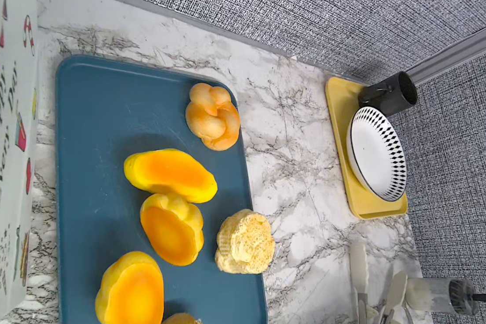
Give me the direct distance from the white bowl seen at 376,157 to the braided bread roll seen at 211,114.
470 mm
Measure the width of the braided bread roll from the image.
84 mm
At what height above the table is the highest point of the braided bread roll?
43 mm
